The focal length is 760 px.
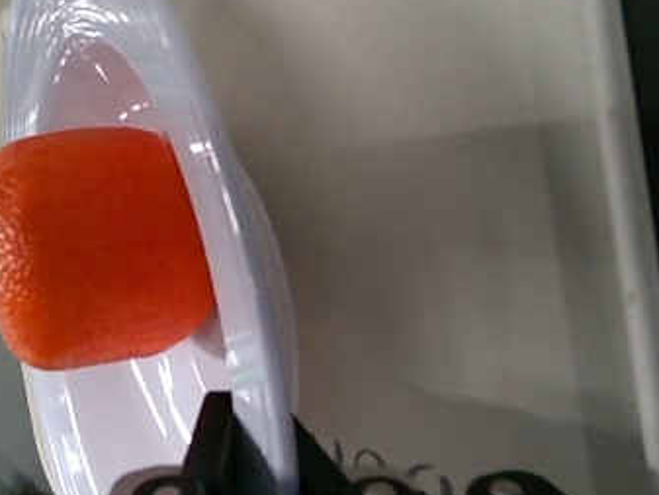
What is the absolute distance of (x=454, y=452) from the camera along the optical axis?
17.8cm

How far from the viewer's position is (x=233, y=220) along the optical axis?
126 mm

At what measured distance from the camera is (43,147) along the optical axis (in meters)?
0.187

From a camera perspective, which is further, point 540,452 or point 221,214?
point 540,452

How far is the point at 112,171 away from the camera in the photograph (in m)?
0.188

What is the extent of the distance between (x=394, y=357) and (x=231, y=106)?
0.088 m

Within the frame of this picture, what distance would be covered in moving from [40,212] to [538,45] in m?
0.117

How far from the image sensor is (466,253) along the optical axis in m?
0.162

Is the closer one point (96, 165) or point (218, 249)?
point (218, 249)

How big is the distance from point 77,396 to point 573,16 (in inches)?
8.43

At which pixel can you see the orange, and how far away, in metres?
(88, 247), 0.180 metres

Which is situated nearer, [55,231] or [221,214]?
[221,214]

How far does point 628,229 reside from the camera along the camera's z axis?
132 millimetres

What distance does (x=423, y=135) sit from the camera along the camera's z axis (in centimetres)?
16.5

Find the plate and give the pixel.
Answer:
[110, 44]

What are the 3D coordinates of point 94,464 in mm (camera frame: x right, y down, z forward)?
(-81, 75, 265)

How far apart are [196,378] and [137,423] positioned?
0.040m

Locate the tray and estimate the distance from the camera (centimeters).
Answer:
[440,0], 15.3 centimeters

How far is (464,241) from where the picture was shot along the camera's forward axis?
16.2 cm

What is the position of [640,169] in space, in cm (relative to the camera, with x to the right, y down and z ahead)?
(5.3, -1.3, 13.0)
